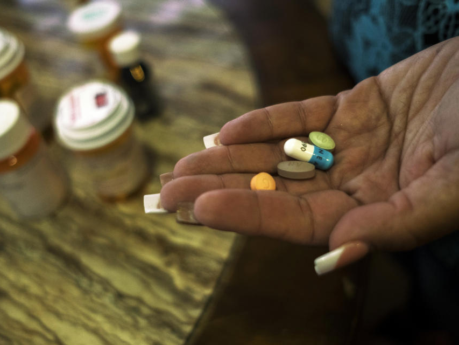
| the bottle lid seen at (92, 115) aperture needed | 4 cm |
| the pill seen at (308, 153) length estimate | 2 cm |
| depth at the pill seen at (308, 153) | 22 cm |
